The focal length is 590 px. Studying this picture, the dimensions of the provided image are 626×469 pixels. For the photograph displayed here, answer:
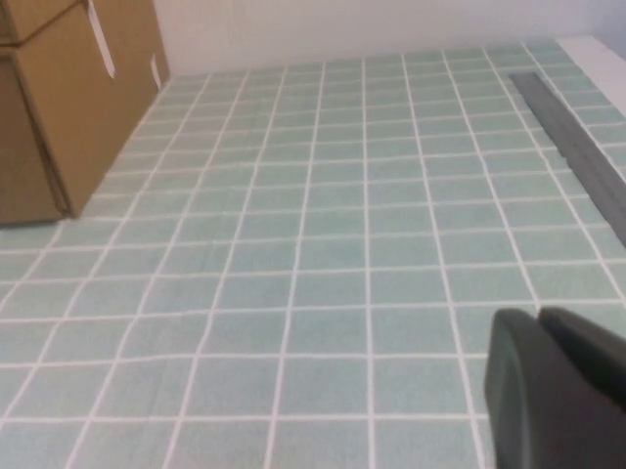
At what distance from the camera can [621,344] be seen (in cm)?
9.1

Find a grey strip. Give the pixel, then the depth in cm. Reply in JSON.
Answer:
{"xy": [578, 148], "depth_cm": 49.9}

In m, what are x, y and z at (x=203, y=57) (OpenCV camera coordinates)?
(-0.130, -0.237, 0.764)

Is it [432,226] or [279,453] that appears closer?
[279,453]

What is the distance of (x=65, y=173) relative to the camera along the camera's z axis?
0.467 meters

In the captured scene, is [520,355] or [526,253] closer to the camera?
[520,355]

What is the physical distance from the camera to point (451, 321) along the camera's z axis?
342mm

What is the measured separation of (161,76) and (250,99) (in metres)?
0.139

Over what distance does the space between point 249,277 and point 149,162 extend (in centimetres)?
22.4

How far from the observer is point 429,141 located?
539 mm

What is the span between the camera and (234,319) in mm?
361

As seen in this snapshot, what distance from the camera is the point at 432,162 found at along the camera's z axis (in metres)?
0.504

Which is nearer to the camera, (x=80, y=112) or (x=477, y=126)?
(x=80, y=112)

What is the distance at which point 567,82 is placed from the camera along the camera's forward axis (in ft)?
2.032

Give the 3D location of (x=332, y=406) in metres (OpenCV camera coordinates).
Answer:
(0.013, 0.084, 0.299)

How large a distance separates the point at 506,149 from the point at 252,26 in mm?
381

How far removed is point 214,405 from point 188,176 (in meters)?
0.272

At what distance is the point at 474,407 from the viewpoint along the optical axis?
0.955 feet
